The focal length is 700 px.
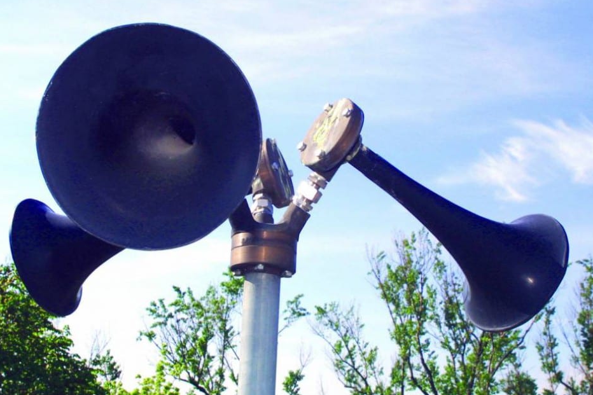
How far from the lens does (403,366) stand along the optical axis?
19178 mm

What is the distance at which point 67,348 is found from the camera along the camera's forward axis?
57.9 ft

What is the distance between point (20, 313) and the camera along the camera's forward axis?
1699cm

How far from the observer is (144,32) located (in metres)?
3.10

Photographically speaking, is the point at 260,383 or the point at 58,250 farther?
the point at 58,250

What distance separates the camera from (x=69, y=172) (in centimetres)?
321

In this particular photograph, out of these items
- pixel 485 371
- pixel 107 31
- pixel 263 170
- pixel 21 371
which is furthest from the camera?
pixel 485 371

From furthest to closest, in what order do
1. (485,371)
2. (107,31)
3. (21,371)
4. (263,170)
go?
(485,371), (21,371), (263,170), (107,31)

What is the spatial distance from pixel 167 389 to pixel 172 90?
16.3 m

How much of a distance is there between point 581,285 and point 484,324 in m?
18.3

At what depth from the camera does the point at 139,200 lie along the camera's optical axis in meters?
3.29

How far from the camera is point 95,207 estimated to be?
10.4ft

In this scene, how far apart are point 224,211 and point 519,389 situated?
19.6 metres

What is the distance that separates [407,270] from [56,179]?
17.5 metres

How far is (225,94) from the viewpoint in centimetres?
325

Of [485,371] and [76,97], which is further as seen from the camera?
[485,371]

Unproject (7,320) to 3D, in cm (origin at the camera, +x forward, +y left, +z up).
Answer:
(1694, 693, -297)

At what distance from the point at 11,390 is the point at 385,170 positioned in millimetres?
14741

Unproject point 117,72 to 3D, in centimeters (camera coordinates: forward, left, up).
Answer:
(328, 84, 58)

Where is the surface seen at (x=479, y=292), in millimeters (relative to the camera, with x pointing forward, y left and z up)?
(4112, -1073, -560)

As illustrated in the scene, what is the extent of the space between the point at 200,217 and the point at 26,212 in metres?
1.55

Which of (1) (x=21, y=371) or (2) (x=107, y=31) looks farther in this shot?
(1) (x=21, y=371)

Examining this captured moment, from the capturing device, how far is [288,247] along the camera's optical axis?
373 centimetres
